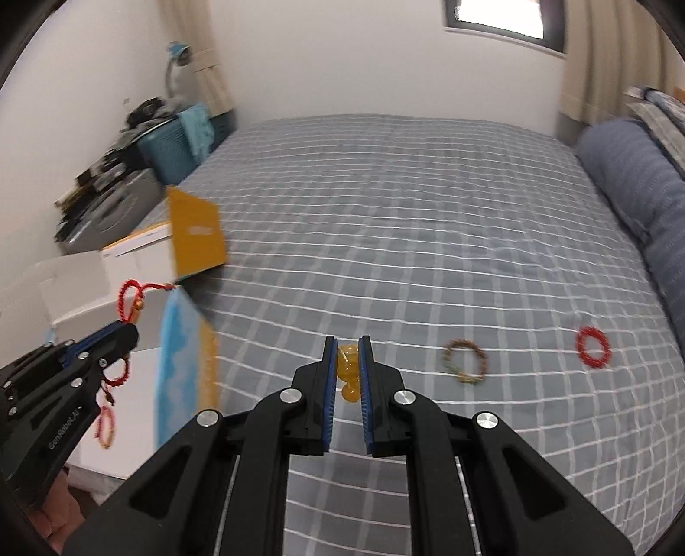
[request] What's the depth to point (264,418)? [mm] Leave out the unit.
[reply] 63
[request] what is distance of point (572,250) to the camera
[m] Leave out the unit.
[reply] 0.41
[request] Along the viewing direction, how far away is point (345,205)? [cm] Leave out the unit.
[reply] 59
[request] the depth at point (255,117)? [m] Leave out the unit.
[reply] 1.07
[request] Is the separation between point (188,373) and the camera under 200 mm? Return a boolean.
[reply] False
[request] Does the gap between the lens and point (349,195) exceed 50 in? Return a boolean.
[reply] False
